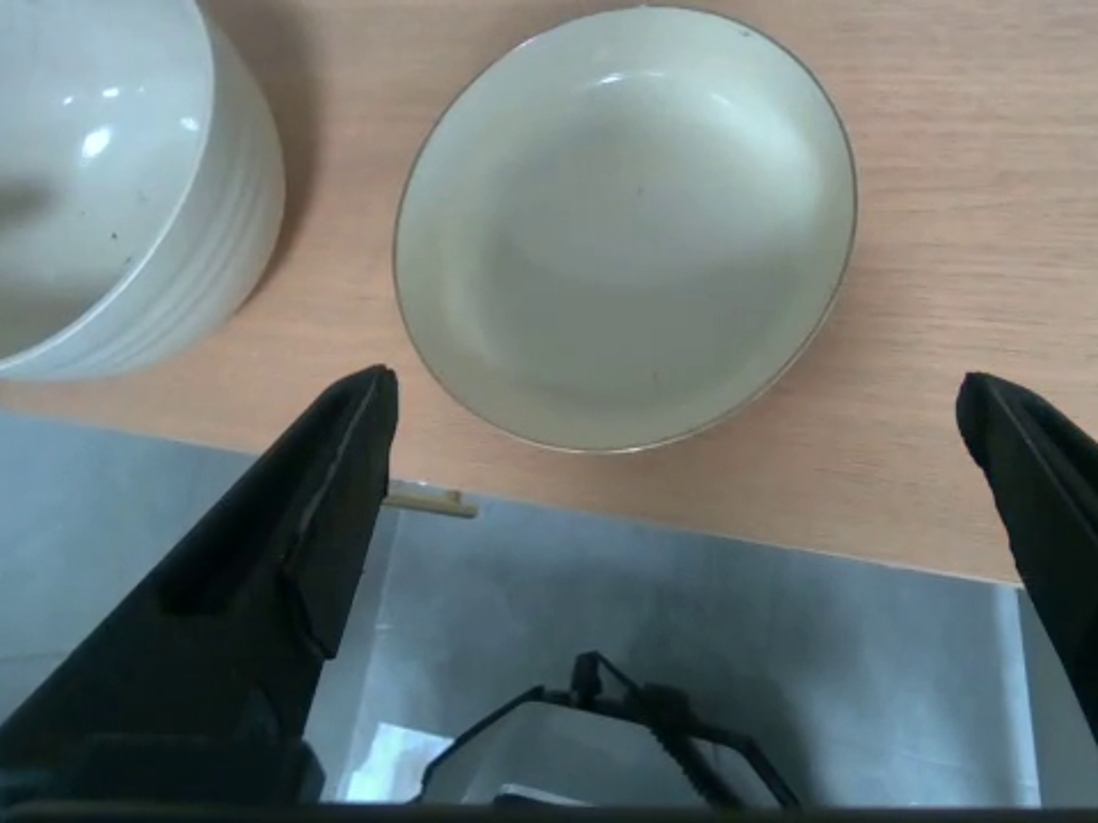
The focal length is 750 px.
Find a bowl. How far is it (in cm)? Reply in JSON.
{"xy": [627, 209], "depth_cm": 27.5}
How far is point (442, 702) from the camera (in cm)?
107.1
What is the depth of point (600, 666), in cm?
97.2
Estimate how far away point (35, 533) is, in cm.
58.3
